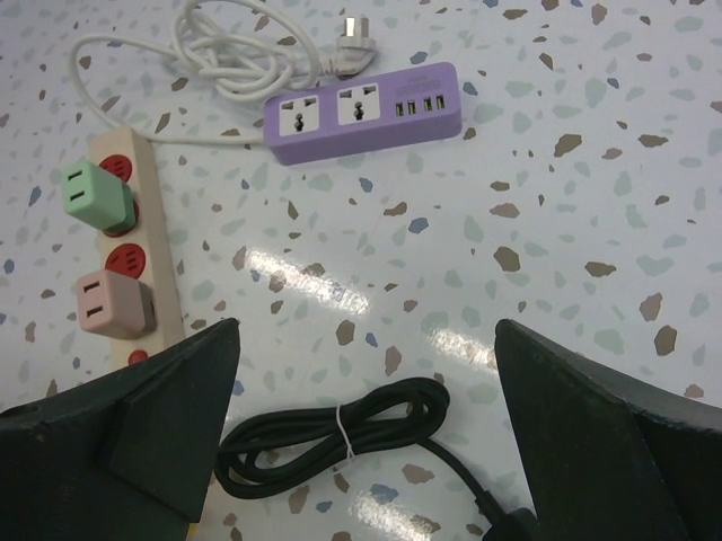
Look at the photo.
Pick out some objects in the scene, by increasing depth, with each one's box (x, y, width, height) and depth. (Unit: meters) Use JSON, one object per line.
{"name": "pink plug adapter", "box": [77, 269, 79, 70], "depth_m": 0.283}
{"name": "black coiled cable", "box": [214, 378, 289, 146], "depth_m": 0.303}
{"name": "purple power strip", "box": [264, 62, 199, 103], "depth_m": 0.337}
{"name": "beige power strip", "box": [89, 126, 96, 244], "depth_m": 0.351}

